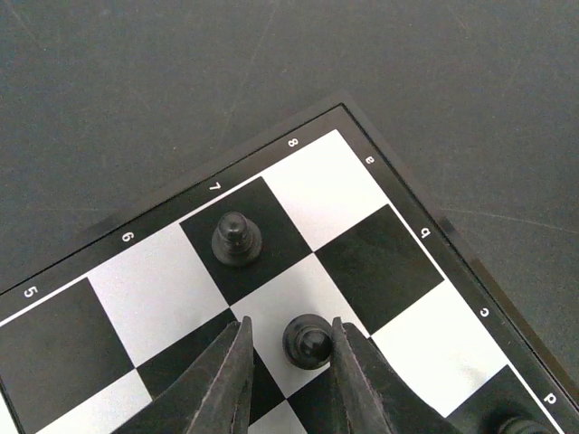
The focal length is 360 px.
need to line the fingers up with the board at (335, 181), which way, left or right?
Right.

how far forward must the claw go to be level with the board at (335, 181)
The board at (335, 181) is 2 in ahead.

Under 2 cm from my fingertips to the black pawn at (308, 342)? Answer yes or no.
yes

